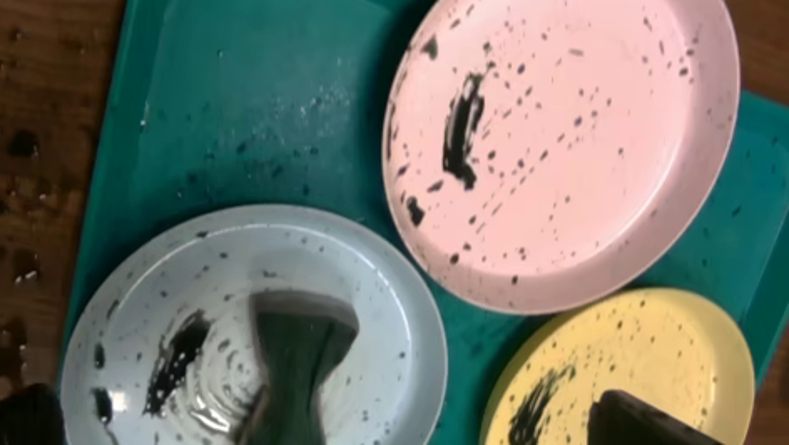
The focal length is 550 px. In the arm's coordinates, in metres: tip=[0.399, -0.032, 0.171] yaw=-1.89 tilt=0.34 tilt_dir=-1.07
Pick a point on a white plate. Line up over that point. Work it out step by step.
White plate: pixel (236, 253)
Going straight down, the gripper lands at: (241, 220)
Error right in the image ≈ -0.002 m
Error up in the image ≈ -0.016 m
Image right, in the arm's axes = (cos(yaw), sin(yaw)) = (cos(-1.89), sin(-1.89)) = (-0.314, -0.949)
Image up, in the arm's axes = (-sin(yaw), cos(yaw)) = (0.949, -0.314)
Move = error right × image right + error up × image up = -0.002 × (-0.314, -0.949) + (-0.016) × (0.949, -0.314) = (-0.015, 0.007) m
Target = tip + move = (0.399, -0.032) + (-0.015, 0.007) = (0.384, -0.025) m
Length of the move = √((-0.015)² + 0.007²) = 0.017 m
Lined up before moving (within 0.02 m)? 0.017 < 0.02, so yes
